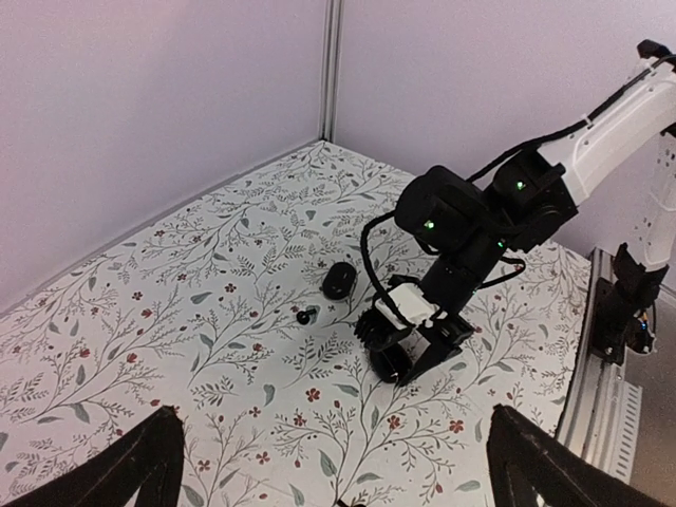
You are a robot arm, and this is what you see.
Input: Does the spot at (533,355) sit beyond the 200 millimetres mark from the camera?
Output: yes
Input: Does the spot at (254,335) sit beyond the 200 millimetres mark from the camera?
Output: yes
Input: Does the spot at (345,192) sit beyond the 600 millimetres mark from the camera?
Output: yes
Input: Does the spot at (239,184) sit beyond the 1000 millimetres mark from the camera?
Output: no
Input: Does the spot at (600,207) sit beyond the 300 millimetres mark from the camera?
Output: yes
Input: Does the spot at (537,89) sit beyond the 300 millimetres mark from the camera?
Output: yes
